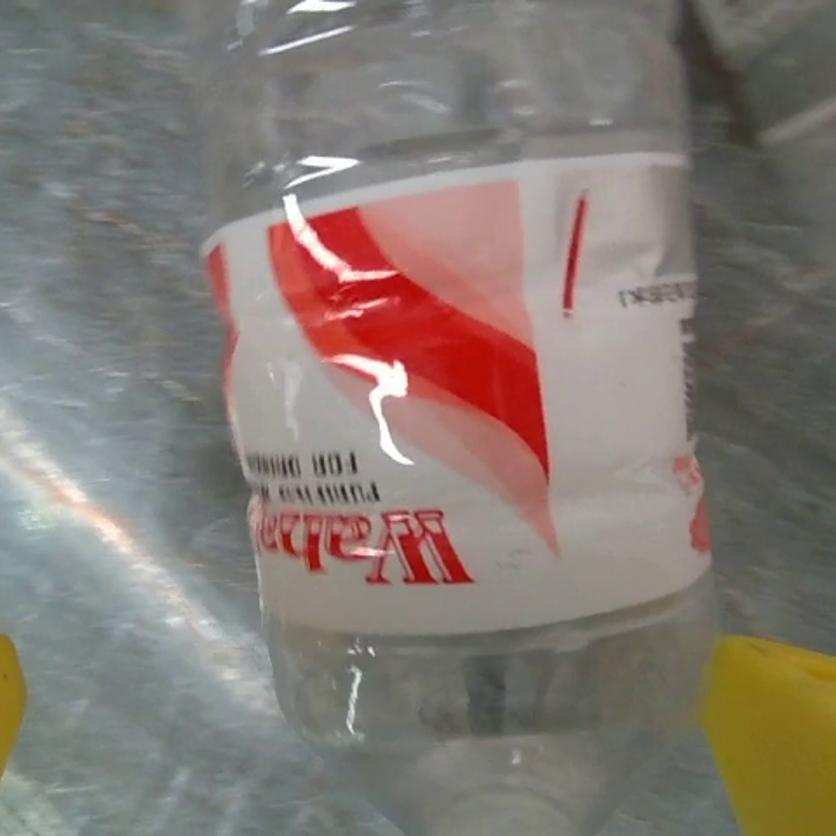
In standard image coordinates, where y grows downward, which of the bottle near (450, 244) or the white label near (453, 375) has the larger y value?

the white label

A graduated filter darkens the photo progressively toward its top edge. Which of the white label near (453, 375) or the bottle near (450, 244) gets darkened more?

the bottle

